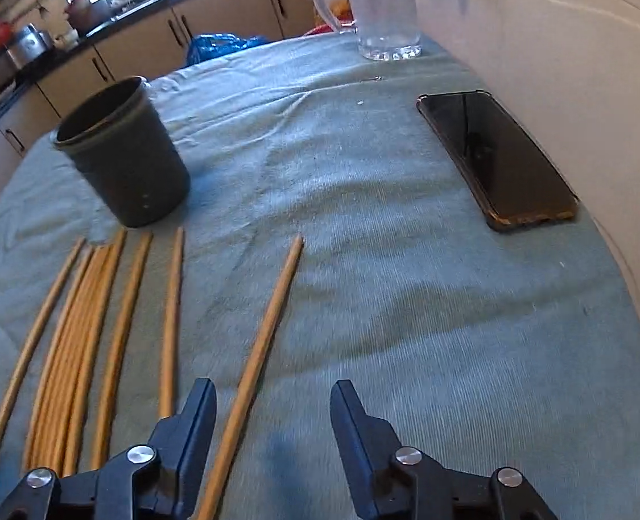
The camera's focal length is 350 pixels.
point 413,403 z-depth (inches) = 6.0
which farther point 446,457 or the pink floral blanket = not in view
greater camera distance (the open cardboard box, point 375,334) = no open cardboard box in view
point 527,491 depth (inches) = 2.4
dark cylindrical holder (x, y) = 123,155
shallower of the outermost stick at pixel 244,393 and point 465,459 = point 465,459
